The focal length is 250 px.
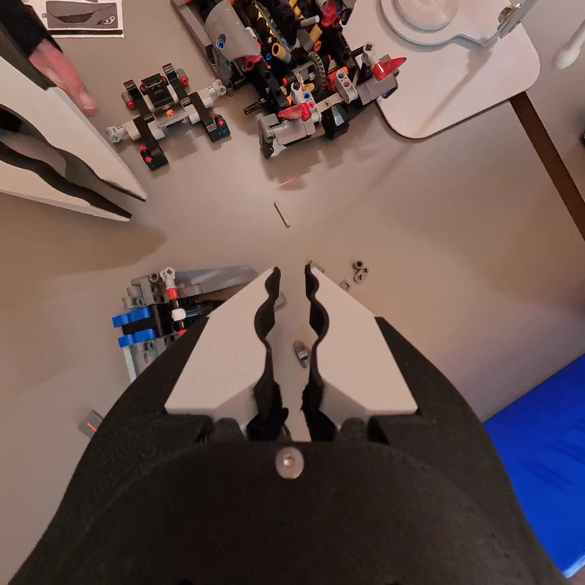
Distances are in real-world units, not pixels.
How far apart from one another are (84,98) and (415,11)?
285 mm

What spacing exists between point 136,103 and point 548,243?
1.261ft

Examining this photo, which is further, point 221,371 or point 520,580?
point 221,371

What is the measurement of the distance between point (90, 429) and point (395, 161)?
13.47 inches

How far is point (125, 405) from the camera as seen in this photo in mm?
63

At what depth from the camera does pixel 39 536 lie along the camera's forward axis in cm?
18.6

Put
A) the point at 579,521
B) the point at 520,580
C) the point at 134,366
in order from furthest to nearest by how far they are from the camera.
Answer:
the point at 134,366
the point at 579,521
the point at 520,580

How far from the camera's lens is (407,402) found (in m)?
0.065

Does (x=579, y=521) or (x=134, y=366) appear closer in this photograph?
(x=579, y=521)

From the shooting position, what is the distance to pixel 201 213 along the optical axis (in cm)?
21.1

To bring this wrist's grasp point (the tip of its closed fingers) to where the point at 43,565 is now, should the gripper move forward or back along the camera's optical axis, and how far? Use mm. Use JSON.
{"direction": "back", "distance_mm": 112}

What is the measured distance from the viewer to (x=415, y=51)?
229mm

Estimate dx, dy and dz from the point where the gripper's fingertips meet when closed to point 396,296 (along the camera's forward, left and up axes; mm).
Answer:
(66, -93, -19)

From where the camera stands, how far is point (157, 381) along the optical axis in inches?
2.73

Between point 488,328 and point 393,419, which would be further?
point 488,328

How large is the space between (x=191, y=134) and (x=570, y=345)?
39.2 cm

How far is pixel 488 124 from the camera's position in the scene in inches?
9.23

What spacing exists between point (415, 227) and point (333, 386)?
20.4 centimetres

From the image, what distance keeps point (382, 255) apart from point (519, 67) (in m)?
0.229

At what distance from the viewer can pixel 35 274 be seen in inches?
7.77

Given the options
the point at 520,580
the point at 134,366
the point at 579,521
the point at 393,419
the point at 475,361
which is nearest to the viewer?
the point at 520,580

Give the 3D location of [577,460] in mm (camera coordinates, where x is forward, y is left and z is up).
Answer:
(148, -171, -101)

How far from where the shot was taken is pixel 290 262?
0.702 ft

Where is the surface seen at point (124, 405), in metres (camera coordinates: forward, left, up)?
(0.063, 0.043, -0.029)

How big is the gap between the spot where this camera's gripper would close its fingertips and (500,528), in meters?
0.128

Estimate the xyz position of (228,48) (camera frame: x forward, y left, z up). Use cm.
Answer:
(17.6, 4.6, 17.5)

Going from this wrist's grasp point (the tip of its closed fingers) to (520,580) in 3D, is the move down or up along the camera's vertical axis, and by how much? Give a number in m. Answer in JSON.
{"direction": "down", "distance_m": 0.058}
